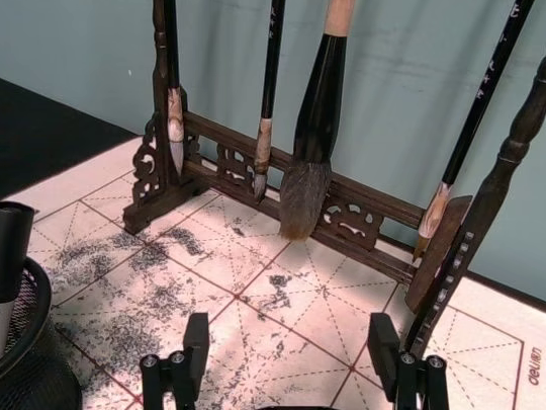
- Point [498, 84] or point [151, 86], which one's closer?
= point [498, 84]
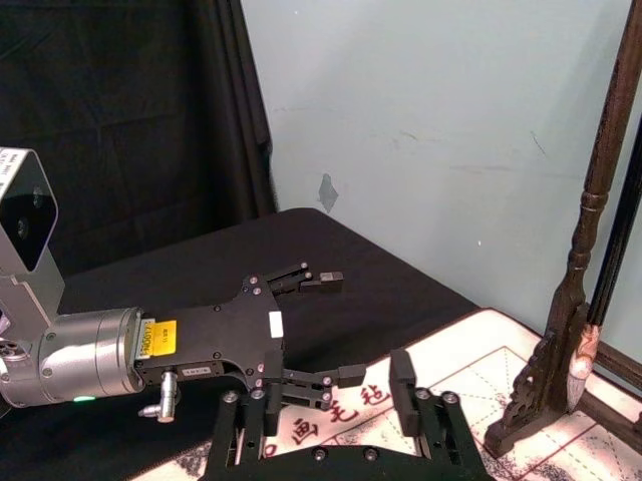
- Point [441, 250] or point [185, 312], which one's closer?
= point [185, 312]
